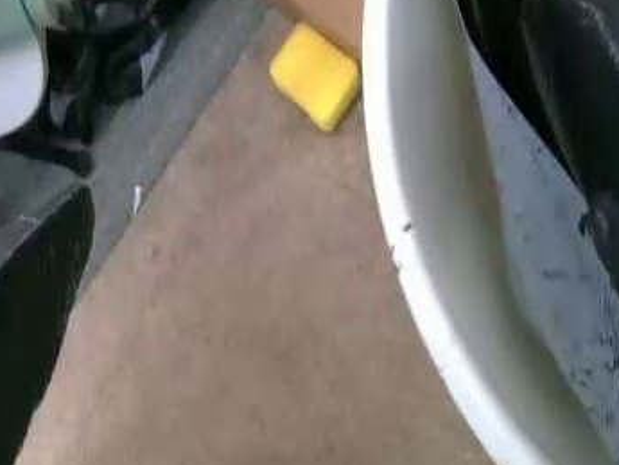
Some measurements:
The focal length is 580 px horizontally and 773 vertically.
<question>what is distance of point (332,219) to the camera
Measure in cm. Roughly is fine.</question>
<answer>roughly 64 centimetres</answer>
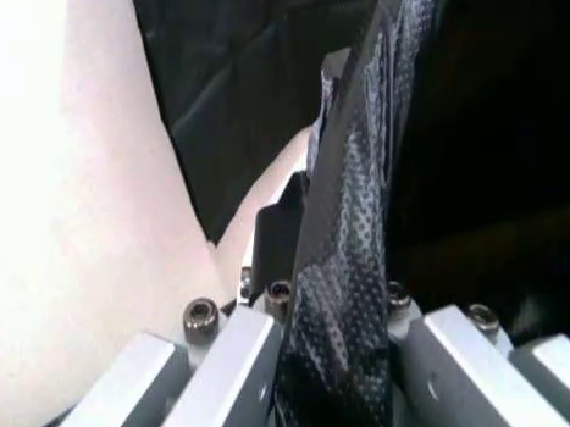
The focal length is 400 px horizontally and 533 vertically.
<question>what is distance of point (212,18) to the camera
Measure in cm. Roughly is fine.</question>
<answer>roughly 30 centimetres</answer>
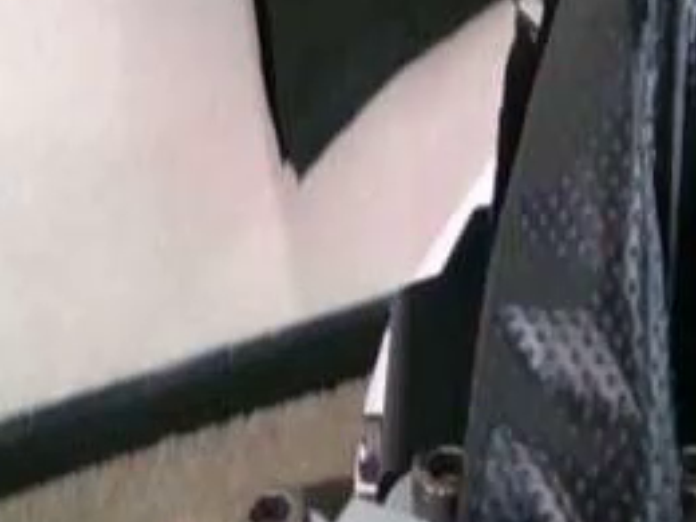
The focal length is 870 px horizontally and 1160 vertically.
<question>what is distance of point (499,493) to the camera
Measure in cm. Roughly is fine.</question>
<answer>roughly 8 centimetres</answer>
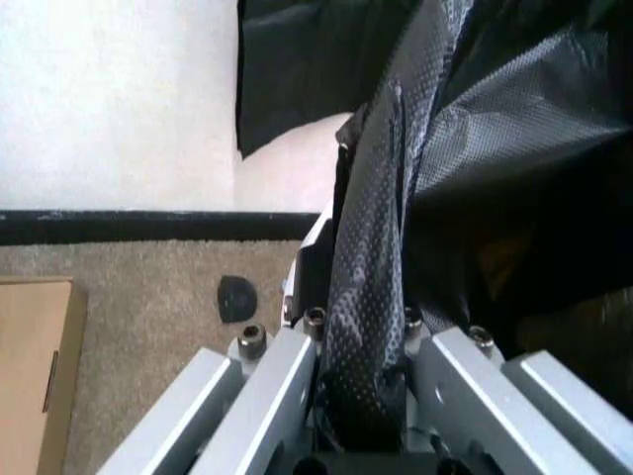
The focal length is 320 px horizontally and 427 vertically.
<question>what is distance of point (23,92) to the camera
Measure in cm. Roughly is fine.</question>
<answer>roughly 32 centimetres</answer>
